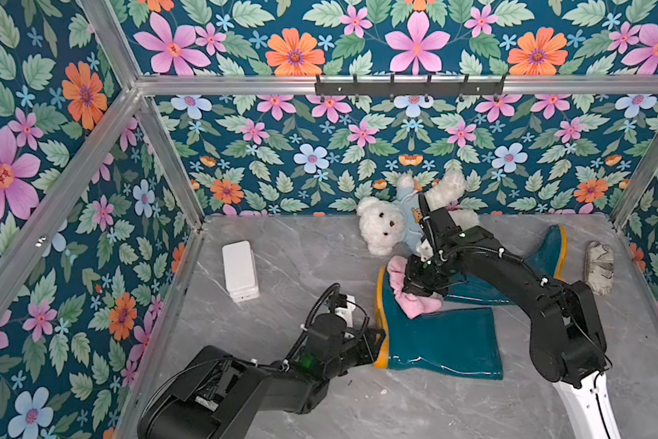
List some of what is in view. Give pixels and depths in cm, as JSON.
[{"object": "black hook rail", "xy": [429, 87], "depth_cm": 93.0}, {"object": "white rectangular box", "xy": [239, 259], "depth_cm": 107.5}]
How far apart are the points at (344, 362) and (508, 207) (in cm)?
68.7
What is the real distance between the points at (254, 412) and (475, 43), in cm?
79.6
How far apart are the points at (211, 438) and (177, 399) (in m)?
0.065
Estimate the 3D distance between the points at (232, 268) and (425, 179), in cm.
53.5
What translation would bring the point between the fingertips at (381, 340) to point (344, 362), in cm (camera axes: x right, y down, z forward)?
-6.6, 1.5, -13.1
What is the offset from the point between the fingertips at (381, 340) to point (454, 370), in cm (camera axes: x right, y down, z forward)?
15.2, 5.9, -2.0
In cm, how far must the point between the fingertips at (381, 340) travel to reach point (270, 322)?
27.0
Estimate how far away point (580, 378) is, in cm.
63.0
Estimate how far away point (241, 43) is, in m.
0.885
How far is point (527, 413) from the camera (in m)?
0.887
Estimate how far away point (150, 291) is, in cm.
105.6
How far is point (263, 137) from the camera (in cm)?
107.0
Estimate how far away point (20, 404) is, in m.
0.688
